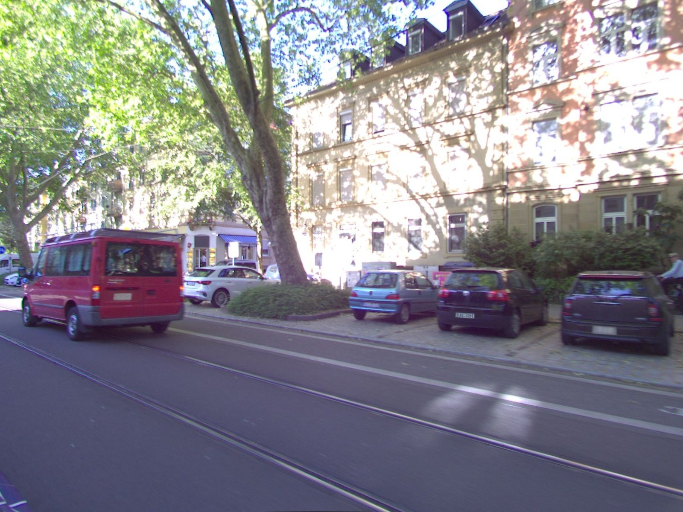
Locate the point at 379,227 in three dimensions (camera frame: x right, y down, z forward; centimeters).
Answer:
(215, -160, 2473)

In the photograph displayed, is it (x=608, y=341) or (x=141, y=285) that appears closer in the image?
(x=141, y=285)

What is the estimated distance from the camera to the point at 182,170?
3094cm

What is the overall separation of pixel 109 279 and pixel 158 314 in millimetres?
1101

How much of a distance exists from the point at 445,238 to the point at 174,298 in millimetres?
16504

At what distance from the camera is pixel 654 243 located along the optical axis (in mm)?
13841

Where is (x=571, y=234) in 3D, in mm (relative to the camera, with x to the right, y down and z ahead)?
(8290, -772, 15819)

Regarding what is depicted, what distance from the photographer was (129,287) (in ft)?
24.3

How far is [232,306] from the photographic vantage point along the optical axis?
1301cm

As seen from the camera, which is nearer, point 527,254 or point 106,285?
point 106,285

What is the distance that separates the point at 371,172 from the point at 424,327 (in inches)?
635

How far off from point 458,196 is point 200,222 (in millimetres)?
23957

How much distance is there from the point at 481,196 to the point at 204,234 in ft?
84.3

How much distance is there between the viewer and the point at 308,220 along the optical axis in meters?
28.2

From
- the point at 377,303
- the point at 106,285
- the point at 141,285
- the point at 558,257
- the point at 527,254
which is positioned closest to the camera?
the point at 106,285

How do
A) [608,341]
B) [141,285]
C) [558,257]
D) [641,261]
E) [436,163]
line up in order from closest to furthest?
[141,285] → [608,341] → [641,261] → [558,257] → [436,163]

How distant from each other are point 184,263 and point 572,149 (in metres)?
17.1

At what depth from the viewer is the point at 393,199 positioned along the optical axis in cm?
2398

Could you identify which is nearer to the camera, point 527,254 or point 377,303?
point 377,303

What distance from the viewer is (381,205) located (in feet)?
80.8

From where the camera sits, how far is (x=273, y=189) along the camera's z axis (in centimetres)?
1286

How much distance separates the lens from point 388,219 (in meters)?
24.3

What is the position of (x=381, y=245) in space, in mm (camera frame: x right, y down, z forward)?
(2287, -567, 24779)
